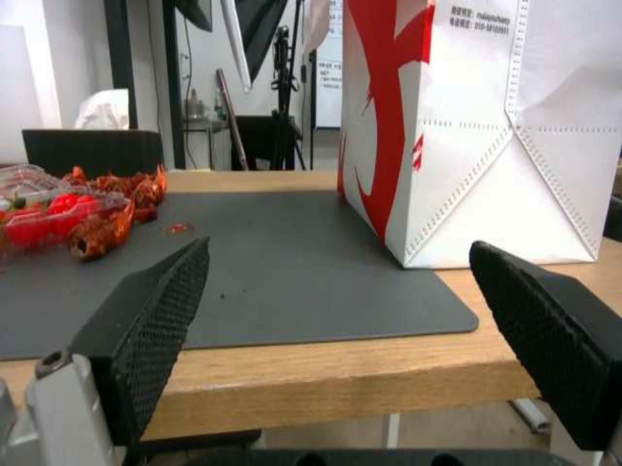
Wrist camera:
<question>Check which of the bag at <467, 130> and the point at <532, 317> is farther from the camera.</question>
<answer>the bag at <467, 130></answer>
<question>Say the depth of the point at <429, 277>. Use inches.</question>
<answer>approx. 10.5 inches</answer>
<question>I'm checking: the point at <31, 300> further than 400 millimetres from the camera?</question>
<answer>no</answer>
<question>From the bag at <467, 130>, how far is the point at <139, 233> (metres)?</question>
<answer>approx. 0.350 metres</answer>
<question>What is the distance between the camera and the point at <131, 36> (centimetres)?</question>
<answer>approx. 92.3 centimetres</answer>
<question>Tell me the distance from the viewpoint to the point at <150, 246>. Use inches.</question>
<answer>approx. 13.0 inches</answer>
